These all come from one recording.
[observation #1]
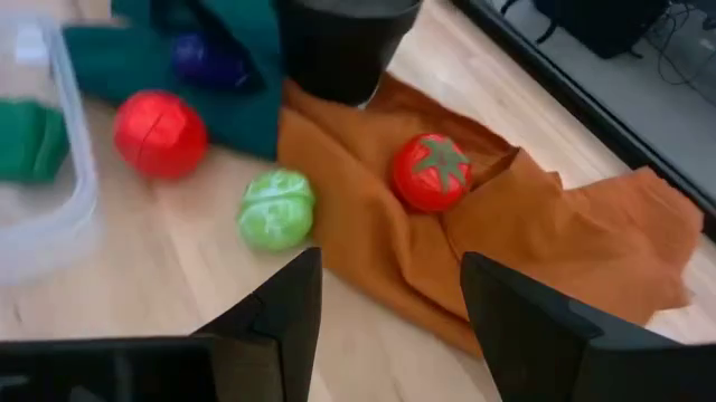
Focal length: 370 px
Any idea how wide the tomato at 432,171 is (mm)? 54 millimeters
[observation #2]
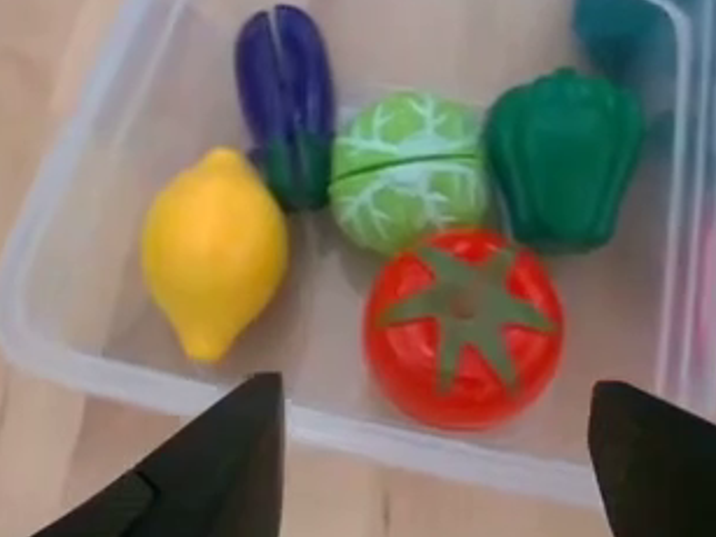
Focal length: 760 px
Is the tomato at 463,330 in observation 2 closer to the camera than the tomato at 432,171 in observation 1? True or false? True
